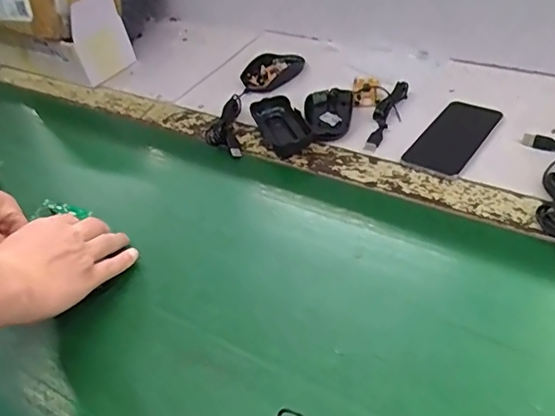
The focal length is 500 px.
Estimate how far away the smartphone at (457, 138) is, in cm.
59.1
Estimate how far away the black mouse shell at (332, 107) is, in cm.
64.8
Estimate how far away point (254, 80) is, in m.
0.684
